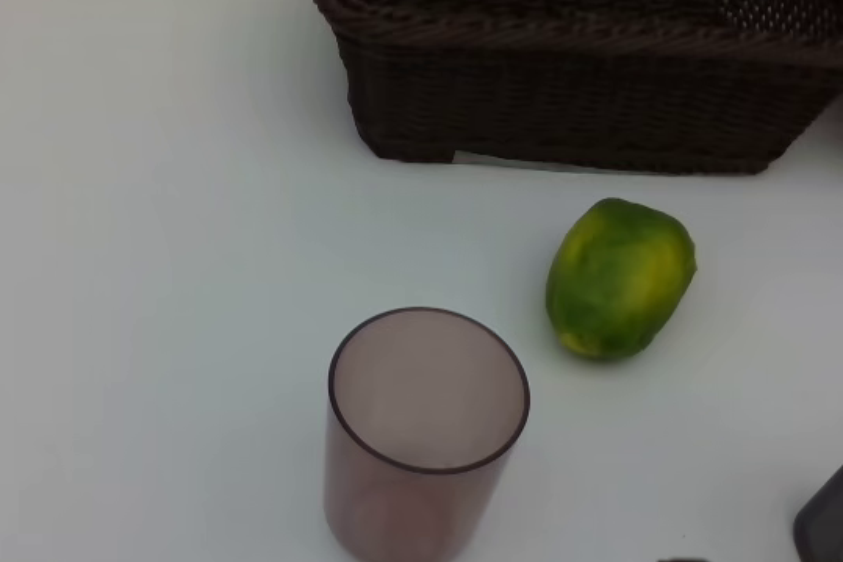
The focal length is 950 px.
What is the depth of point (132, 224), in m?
0.495
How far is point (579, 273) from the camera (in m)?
0.438
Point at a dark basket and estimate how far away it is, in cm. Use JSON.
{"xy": [577, 93], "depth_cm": 48.8}
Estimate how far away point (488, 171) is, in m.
0.540
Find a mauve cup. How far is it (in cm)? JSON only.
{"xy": [424, 437], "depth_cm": 38.6}
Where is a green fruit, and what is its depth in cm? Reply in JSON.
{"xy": [620, 279], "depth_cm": 42.8}
